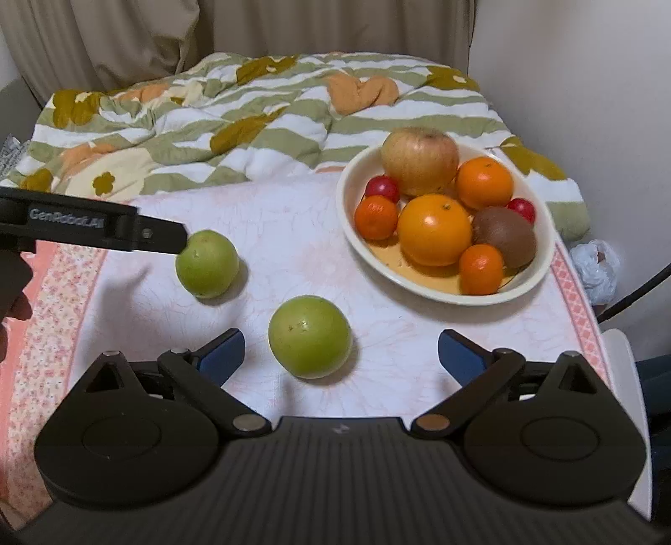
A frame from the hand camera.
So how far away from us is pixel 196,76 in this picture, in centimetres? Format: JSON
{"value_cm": 93.4}
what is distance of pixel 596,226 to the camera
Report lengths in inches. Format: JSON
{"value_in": 23.2}
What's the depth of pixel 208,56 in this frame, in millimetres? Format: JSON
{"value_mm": 1031}
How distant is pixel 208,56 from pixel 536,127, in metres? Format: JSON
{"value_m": 1.266}
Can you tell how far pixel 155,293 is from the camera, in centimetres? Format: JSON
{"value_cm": 24.5}
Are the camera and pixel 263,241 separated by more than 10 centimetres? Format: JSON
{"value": true}
